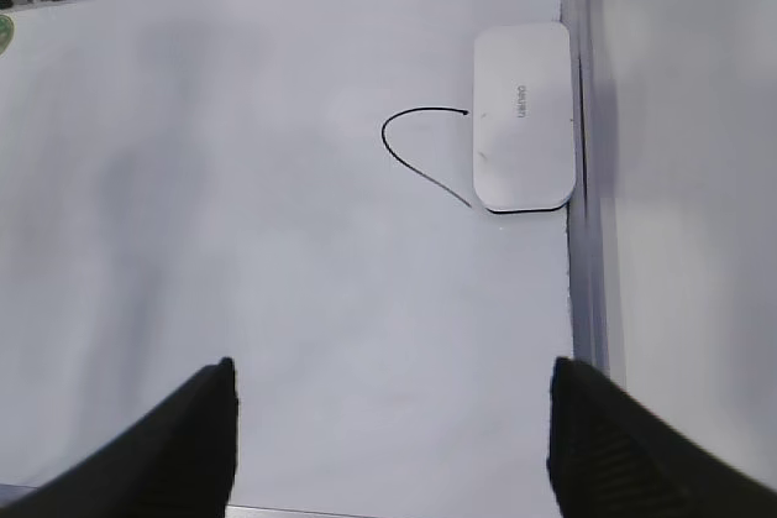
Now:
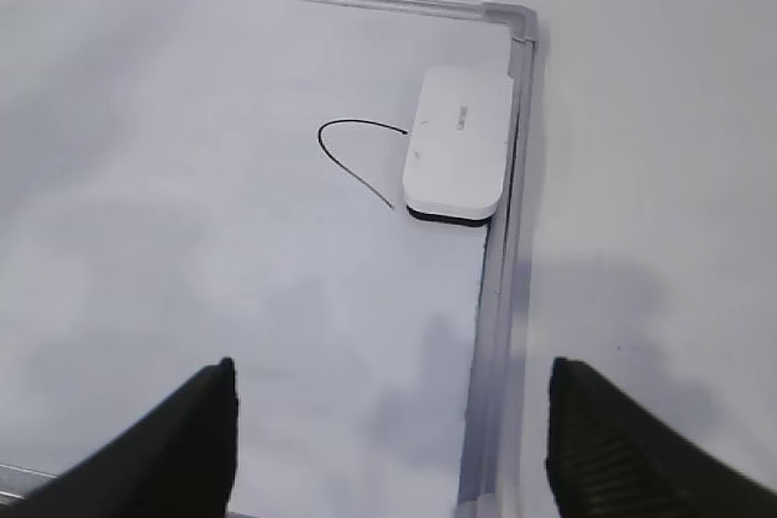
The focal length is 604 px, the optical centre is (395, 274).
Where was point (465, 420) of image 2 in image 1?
hidden
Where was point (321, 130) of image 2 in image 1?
[384, 129]
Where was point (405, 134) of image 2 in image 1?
[466, 114]
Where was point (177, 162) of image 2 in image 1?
[263, 198]
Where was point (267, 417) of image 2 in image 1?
[404, 435]
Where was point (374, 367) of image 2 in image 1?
[484, 377]
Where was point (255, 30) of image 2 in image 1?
[291, 20]
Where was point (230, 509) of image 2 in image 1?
out of view
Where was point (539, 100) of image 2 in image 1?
[601, 33]
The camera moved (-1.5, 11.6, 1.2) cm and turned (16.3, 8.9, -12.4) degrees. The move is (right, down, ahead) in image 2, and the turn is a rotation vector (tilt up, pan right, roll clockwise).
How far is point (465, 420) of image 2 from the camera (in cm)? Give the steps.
In image 1: hidden, so can't triangulate
Depth ≈ 30.5 cm
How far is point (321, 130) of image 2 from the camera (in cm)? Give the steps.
In image 1: (384, 129)
Lens distortion: small
Without the rotation = (384, 129) rotated by (-16.3, -8.9, 12.4) degrees = (303, 293)
Parallax in y = 293 - 130 = 163 px
Pixels from centre = 293 - 274 = 19 px
Depth = (focal length × move down - pixels from centre × move ahead) / parallax = (604 × 11.6 - 19 × 1.2) / 163 = (7006.4 - 22.8) / 163 = 6983.6 / 163 = 42.8 cm
